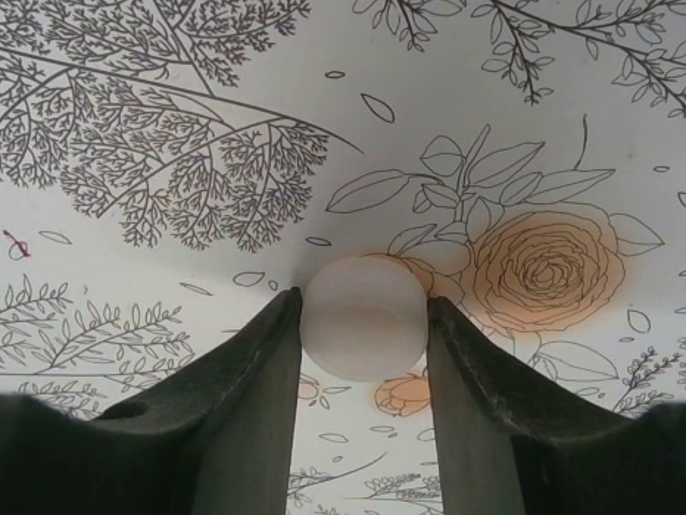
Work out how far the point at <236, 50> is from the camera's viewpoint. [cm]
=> roughly 11.5 centimetres
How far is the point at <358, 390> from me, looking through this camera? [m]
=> roughly 0.173 metres
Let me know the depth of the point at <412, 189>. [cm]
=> roughly 13.0 centimetres
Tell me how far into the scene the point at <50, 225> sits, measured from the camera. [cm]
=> roughly 14.6 centimetres
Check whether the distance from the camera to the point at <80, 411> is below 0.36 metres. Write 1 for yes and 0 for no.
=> 1
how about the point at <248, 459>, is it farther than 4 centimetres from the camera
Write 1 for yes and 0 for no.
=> 1
